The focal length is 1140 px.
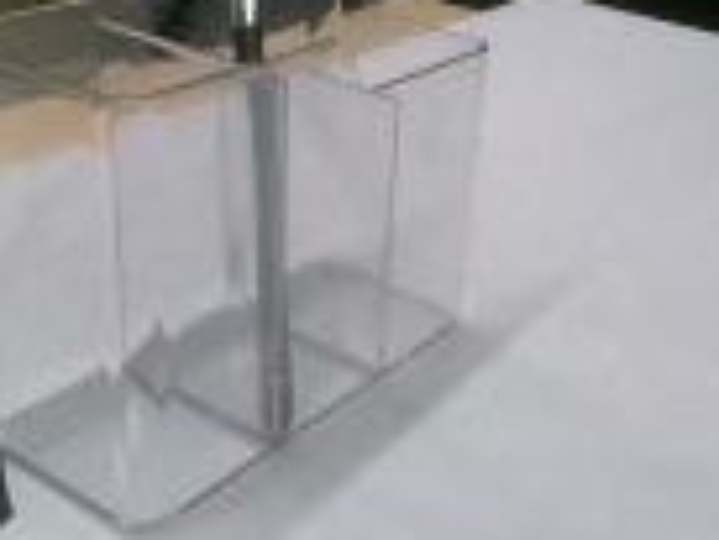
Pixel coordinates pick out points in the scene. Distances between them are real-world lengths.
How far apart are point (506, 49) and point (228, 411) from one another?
0.362 meters

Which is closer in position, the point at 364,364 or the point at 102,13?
the point at 102,13

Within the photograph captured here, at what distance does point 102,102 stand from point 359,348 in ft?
0.369

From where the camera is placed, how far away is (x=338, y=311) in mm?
282

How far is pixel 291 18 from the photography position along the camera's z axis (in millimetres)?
310

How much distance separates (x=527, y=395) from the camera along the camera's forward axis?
308 mm

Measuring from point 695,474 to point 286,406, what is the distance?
4.04 inches

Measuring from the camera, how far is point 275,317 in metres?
0.262

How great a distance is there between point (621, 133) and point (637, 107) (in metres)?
0.038

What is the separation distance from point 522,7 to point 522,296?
0.341 metres

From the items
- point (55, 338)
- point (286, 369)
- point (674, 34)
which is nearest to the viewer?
point (55, 338)

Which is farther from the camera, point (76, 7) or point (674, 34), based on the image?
point (674, 34)

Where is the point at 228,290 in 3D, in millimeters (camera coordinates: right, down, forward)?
(-27, 4, 245)

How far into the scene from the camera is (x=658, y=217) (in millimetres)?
409

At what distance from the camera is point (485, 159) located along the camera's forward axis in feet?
1.474

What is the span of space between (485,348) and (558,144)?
6.54 inches

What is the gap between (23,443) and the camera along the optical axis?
10.54 inches

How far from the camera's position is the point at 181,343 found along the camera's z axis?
9.54 inches

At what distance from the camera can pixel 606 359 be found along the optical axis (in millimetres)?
325

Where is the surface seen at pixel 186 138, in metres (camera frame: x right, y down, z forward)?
(-0.033, -0.025, 0.220)

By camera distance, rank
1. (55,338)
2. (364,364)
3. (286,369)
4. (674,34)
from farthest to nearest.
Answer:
(674,34), (364,364), (286,369), (55,338)

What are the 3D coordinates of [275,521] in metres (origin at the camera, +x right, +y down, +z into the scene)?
(-0.018, 0.056, 0.260)

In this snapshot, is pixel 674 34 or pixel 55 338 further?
pixel 674 34
